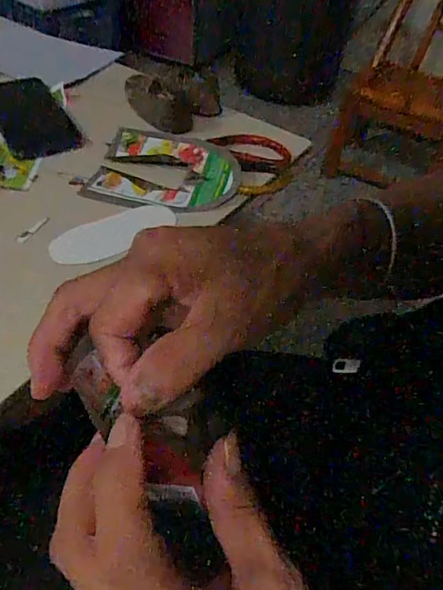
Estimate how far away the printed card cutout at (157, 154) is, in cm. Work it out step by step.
Edges: (103, 163), (241, 183)
Physical size ~ 14.9 cm
Apparent size = sqrt((241 - 103)**2 + (183 - 163)**2) = 139 px
Focal length ~ 480 px
Distance from the camera = focal length * physical size / apparent size = 480 * 14.9 / 139 = 51.5 cm
